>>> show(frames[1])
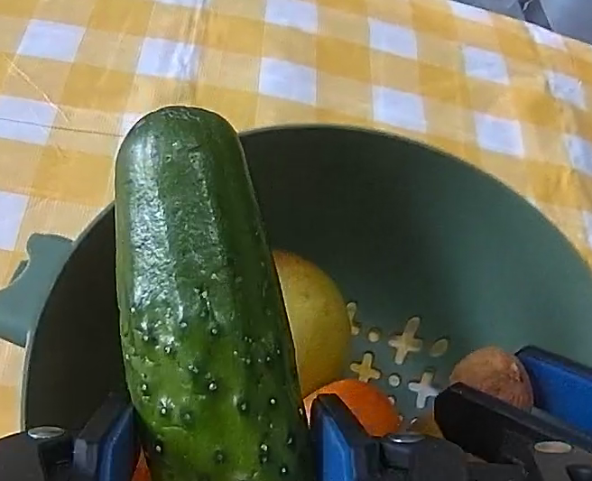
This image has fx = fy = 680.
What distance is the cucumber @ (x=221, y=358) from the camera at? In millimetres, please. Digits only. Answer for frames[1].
127

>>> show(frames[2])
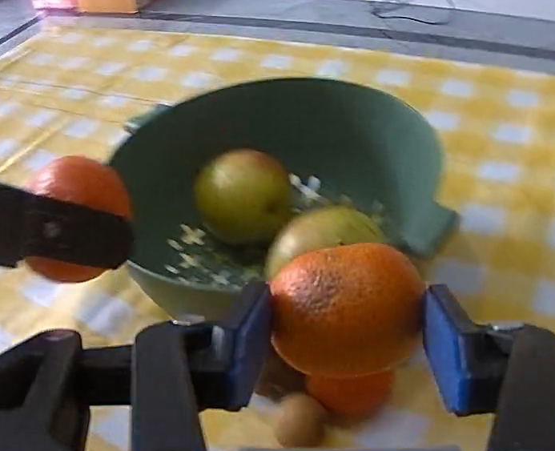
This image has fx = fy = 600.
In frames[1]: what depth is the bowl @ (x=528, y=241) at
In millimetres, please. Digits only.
236

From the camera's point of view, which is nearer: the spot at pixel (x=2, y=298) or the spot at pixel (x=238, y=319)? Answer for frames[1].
spot at pixel (x=238, y=319)

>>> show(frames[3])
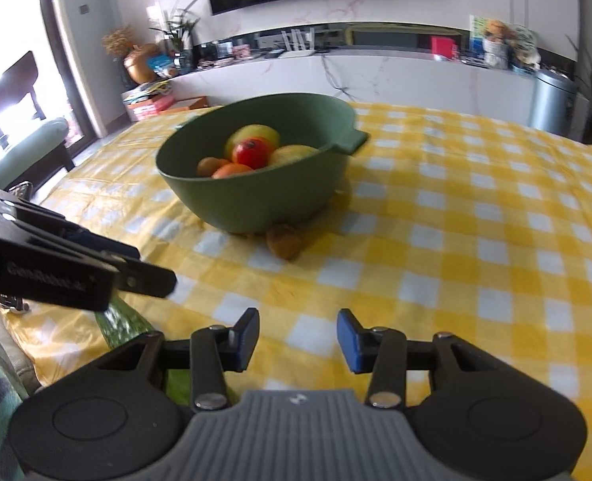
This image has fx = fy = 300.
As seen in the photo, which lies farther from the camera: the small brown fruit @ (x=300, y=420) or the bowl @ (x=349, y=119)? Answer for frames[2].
bowl

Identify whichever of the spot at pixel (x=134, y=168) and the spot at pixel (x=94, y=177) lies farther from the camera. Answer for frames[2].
spot at pixel (x=134, y=168)

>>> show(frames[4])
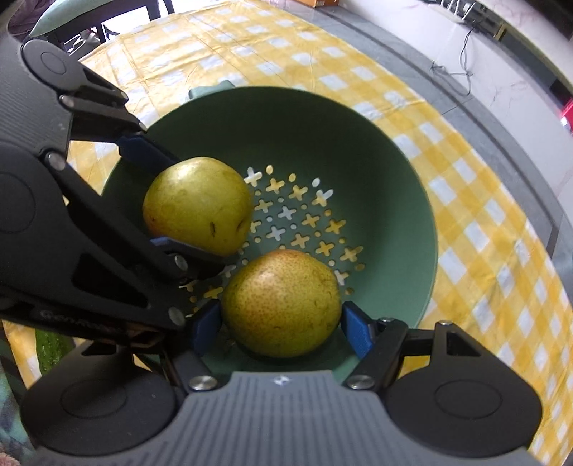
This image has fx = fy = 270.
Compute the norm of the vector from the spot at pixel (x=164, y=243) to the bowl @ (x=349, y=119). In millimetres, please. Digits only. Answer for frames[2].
147

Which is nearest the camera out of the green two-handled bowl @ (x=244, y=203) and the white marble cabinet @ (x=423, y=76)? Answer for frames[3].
green two-handled bowl

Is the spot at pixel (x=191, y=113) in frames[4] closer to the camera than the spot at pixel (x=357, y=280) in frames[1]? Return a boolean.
true

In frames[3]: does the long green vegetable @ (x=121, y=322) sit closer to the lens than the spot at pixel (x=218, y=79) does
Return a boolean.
true

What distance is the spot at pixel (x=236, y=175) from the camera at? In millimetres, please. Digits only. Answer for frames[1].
144

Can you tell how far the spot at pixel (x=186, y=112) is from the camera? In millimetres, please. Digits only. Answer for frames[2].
395

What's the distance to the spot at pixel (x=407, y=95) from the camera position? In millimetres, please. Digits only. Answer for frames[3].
1419

